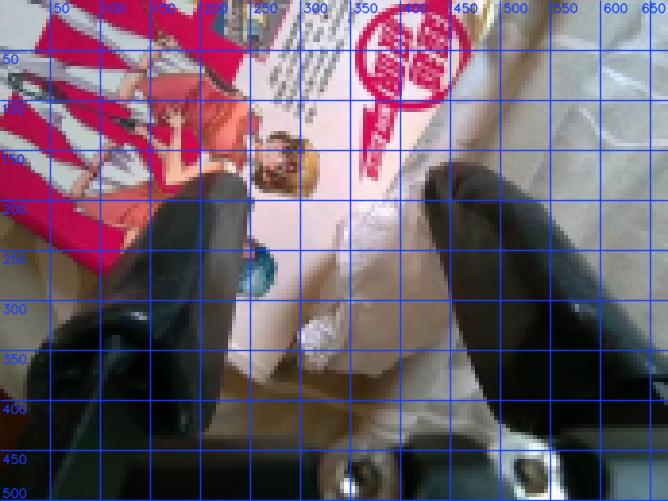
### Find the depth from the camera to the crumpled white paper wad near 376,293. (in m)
0.11 m

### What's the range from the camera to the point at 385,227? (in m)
0.11 m

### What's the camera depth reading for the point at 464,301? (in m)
0.09 m

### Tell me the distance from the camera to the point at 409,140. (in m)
0.13 m

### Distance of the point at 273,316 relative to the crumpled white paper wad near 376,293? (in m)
0.03 m

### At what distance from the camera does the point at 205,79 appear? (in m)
0.13 m

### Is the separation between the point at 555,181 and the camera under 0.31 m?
yes

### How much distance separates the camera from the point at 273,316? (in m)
0.12 m

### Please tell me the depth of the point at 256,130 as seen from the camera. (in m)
0.13 m

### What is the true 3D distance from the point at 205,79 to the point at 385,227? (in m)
0.07 m

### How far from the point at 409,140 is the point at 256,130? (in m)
0.05 m

